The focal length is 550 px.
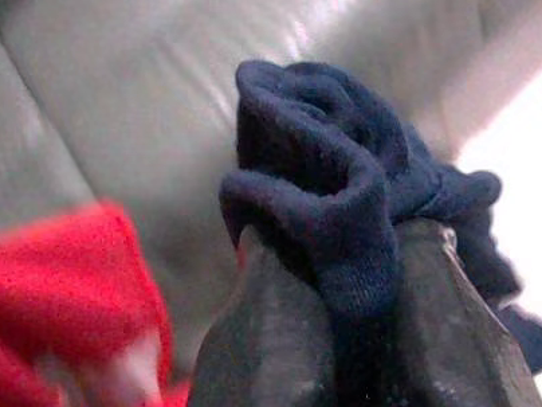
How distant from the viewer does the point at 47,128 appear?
2.056 feet

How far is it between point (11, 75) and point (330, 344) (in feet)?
2.467

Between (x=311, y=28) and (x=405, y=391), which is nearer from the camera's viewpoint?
(x=405, y=391)

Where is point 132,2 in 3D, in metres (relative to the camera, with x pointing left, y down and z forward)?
(0.165, -0.239, 0.647)

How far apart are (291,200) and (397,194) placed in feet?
0.080

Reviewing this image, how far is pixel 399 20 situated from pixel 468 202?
526 mm

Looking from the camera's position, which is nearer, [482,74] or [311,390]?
[311,390]

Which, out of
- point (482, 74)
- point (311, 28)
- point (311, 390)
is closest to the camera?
point (311, 390)

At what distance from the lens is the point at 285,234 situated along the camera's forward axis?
0.076 meters

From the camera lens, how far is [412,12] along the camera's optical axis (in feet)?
1.896

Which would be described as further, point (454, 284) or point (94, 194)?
point (94, 194)

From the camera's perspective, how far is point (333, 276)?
6.6 cm

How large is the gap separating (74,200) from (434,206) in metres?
0.519

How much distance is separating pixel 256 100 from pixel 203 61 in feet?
1.596

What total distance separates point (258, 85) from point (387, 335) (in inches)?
1.88

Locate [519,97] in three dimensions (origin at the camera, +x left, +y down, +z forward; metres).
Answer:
(-0.382, -0.162, 0.810)

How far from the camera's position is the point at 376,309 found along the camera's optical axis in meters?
0.065

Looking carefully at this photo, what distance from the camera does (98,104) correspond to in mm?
598

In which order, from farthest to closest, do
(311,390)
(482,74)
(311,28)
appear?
(482,74) > (311,28) > (311,390)

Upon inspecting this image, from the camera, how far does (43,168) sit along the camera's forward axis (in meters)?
0.592

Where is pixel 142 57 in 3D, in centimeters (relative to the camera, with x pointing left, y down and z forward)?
(13.9, -15.9, 59.5)

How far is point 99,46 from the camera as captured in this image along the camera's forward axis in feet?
2.132

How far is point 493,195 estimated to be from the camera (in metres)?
0.105
